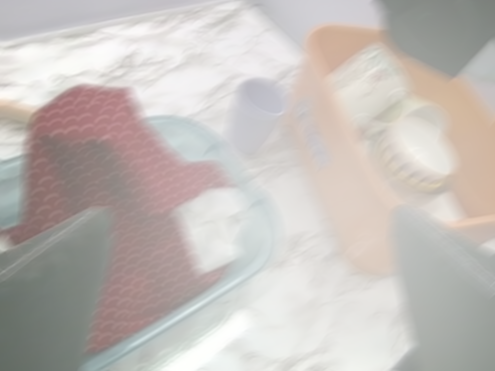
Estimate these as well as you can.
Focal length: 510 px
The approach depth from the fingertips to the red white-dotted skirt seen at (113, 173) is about 21.6 cm.
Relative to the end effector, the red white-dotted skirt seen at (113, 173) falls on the left.
